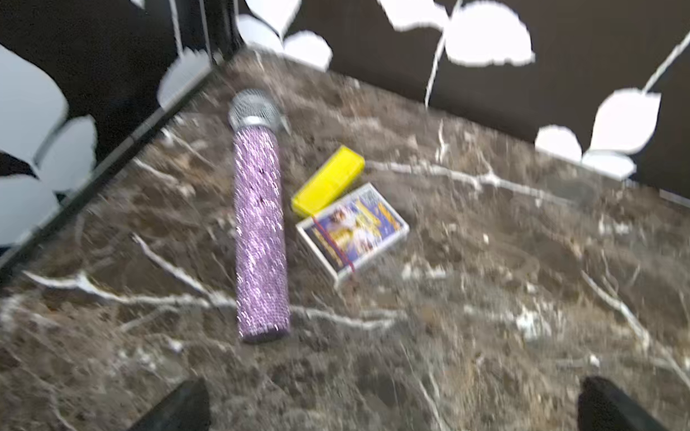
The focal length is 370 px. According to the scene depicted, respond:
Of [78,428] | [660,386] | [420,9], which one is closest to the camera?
[78,428]

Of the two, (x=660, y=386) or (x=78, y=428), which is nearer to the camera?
(x=78, y=428)

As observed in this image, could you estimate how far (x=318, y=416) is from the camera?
0.278 meters

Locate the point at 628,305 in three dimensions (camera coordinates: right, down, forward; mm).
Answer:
(286, 85, 357)

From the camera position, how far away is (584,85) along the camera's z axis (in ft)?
1.353

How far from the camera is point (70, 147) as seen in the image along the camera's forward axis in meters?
0.383

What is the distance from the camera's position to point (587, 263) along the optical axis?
0.379m

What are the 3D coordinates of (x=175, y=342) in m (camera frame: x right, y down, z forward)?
(-0.119, 0.084, 0.295)

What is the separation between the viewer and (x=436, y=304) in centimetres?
33.4

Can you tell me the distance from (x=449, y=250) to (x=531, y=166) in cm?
18.5

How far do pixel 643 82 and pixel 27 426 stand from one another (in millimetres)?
606

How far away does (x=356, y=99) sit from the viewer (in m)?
0.480

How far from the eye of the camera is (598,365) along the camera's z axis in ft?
1.048

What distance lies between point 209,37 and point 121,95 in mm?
151

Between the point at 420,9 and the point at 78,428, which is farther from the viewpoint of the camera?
the point at 420,9

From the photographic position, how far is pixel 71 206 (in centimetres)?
39.1

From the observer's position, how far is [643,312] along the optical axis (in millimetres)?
355

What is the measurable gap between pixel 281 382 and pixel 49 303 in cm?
17.4

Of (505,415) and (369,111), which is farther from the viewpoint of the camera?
(369,111)

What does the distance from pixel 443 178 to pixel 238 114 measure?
0.228 m

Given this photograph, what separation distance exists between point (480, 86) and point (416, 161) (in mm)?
135

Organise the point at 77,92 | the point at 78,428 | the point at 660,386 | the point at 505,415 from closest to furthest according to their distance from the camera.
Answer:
the point at 78,428
the point at 505,415
the point at 660,386
the point at 77,92

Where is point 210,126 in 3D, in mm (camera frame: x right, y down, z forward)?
(-143, -92, 419)
